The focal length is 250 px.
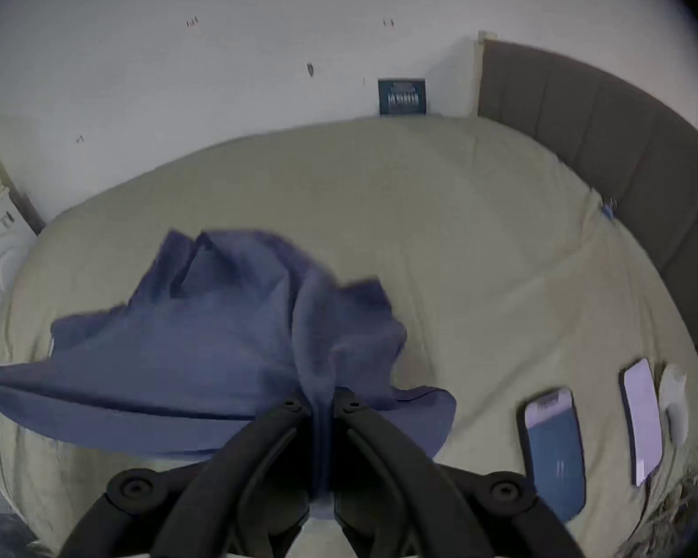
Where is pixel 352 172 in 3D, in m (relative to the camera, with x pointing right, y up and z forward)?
(0.010, 0.204, 0.456)

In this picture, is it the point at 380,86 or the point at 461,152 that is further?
the point at 380,86

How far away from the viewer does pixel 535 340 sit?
0.735ft

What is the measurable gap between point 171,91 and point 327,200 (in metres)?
0.776

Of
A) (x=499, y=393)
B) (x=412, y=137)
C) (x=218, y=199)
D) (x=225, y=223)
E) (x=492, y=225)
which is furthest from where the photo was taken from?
(x=412, y=137)

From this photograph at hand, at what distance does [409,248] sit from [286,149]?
46.2 cm

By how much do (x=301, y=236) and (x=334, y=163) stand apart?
236 mm

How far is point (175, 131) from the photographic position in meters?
0.671

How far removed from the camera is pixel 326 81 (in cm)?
67.5

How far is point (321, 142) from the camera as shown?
593mm

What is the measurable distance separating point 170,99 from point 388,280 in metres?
0.946

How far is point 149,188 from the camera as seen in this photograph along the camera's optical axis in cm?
56.8

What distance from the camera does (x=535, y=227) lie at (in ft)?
1.041

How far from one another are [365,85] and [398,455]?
963mm

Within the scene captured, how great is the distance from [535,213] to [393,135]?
16.39 inches

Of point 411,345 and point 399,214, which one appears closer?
point 411,345

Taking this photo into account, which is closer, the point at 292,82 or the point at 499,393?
the point at 499,393

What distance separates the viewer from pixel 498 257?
0.294 metres

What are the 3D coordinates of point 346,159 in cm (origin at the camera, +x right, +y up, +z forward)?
(-0.2, 25.4, 49.9)

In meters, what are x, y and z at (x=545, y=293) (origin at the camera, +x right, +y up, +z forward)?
(0.244, -0.018, 0.253)

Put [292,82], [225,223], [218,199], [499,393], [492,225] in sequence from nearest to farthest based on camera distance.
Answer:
1. [499,393]
2. [492,225]
3. [225,223]
4. [218,199]
5. [292,82]

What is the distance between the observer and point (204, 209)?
0.423m

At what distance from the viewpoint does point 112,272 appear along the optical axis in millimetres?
330
